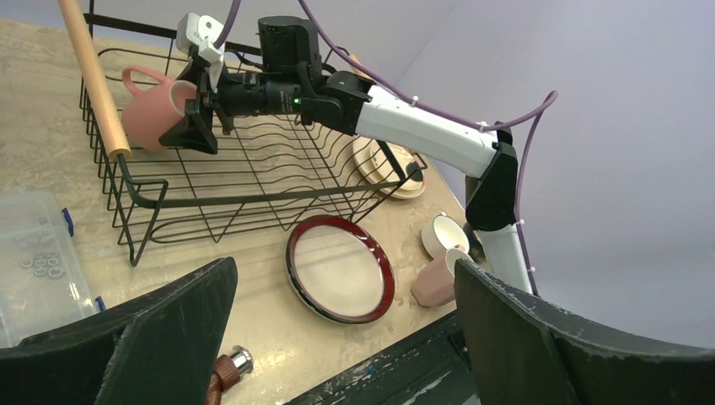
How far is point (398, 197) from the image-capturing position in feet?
2.839

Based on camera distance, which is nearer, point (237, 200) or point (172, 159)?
point (237, 200)

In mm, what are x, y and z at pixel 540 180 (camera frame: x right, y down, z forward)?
(450, -59, 913)

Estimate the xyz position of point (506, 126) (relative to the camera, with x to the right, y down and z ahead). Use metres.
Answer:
(0.203, -0.110, 0.511)

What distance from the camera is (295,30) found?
1.370ft

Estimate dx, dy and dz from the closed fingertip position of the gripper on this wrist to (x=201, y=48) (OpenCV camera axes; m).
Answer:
(-0.166, -0.191, 0.239)

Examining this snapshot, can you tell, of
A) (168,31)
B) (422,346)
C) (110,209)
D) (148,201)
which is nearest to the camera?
(148,201)

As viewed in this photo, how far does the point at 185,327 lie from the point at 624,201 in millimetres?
927

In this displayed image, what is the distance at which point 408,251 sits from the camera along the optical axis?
2.532ft

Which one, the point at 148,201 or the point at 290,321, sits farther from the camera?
the point at 290,321

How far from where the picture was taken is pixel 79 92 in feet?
1.859

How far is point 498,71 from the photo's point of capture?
0.968m

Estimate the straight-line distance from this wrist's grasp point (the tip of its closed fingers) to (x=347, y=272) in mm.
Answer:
479

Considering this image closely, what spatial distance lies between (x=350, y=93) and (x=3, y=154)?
44.4cm

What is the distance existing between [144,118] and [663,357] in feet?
1.880

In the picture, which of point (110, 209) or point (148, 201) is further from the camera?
point (110, 209)

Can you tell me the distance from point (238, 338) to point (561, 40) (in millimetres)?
929

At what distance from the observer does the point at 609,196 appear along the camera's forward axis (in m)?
0.808

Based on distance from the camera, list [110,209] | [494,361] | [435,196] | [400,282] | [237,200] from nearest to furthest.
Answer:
[494,361], [237,200], [110,209], [400,282], [435,196]

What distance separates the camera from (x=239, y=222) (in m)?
0.583

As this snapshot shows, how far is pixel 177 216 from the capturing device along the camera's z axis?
1.741ft

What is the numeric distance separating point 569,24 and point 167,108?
87.4 centimetres

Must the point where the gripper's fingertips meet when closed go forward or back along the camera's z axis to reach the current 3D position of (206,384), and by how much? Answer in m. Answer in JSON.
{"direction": "back", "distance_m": 0.029}

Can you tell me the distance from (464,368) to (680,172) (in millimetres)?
580

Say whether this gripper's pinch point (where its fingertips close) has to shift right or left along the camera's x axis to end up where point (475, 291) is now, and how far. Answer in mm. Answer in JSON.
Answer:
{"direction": "right", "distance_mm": 45}

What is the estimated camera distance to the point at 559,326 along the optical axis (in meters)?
0.078

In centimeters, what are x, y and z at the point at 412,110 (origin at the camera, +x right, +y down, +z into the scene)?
(6.5, -11.9, 46.7)
